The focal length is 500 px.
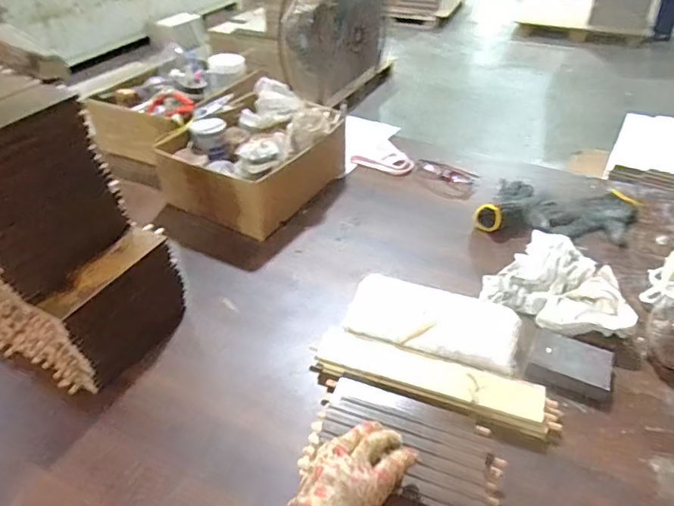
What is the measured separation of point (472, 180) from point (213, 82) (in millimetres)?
611

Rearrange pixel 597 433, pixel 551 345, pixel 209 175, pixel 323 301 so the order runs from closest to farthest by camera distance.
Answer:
pixel 597 433, pixel 551 345, pixel 323 301, pixel 209 175

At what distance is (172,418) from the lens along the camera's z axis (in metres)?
0.621

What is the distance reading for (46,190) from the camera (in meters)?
0.574

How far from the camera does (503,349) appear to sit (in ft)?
2.099

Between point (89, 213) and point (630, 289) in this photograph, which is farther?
point (630, 289)

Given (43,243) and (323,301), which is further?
(323,301)

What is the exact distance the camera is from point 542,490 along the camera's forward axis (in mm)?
544

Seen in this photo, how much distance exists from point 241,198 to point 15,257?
1.185 feet

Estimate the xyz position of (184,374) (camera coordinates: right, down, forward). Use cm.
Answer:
(-20.5, 16.4, 67.2)

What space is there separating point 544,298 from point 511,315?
0.265 ft

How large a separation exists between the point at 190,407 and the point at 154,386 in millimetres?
63

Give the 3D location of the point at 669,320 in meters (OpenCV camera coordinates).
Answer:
(0.433, 0.087, 0.652)

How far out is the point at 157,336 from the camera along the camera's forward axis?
709 mm

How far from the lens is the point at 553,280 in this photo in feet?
2.508

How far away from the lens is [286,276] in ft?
2.682

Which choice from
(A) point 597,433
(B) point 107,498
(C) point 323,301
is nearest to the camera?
(B) point 107,498

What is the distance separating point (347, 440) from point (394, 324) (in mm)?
223

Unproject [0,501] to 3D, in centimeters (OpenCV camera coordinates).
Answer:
(-37.2, 27.4, 55.1)

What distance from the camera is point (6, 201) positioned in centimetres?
53.8

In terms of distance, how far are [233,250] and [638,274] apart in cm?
67.5

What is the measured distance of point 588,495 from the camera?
542mm
